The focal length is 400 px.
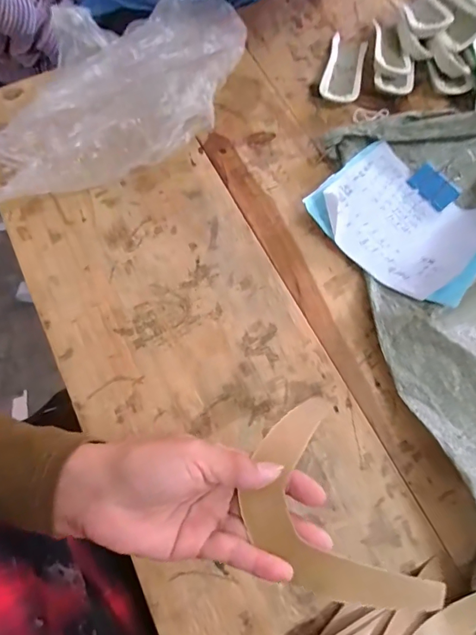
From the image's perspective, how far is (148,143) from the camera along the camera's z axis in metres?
0.412

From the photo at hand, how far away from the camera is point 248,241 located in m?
0.436

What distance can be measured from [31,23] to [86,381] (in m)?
1.378

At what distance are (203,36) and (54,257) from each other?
0.290m

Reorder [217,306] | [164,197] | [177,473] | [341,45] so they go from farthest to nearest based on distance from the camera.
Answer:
[341,45], [164,197], [217,306], [177,473]

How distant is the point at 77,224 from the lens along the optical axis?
0.432 metres

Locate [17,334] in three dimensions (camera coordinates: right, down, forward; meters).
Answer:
(-0.615, 0.048, 1.117)

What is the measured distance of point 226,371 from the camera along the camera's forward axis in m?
0.384

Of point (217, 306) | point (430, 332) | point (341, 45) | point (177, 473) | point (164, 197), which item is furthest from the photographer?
point (341, 45)

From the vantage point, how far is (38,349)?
110.5 centimetres

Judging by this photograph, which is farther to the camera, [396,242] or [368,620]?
[396,242]

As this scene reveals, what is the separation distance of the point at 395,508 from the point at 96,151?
0.426 m

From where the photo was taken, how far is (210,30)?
1.455 feet

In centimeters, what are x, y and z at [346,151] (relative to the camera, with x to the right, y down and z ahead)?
(12.3, -18.7, 45.4)

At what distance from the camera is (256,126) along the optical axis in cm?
48.5

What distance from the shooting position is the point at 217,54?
0.446 metres

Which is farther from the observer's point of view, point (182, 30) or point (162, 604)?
point (182, 30)

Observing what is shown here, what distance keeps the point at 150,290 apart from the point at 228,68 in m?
0.282

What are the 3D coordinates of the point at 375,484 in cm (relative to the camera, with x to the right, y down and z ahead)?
(12.2, 14.7, 35.4)

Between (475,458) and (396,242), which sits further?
(396,242)

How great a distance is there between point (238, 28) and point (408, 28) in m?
0.205

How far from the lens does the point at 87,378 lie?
376 millimetres

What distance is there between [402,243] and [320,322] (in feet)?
0.419
